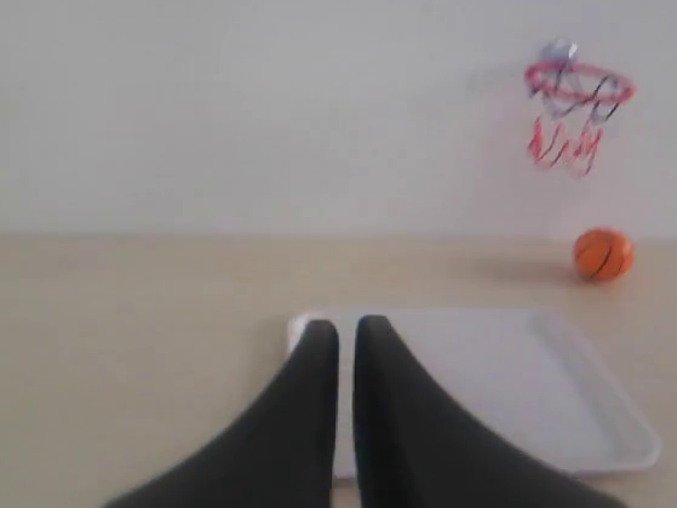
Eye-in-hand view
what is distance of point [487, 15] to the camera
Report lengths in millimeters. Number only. 612
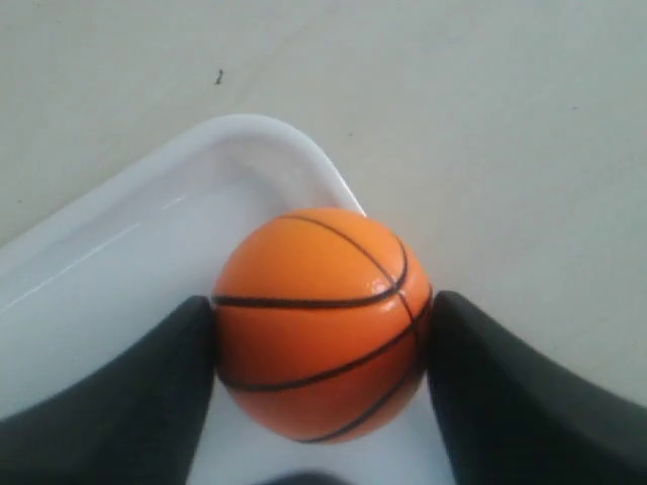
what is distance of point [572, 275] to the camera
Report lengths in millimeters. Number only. 165
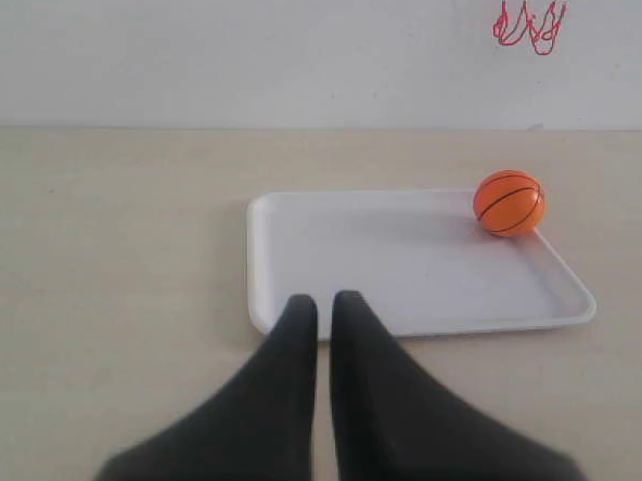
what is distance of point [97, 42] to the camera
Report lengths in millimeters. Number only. 599
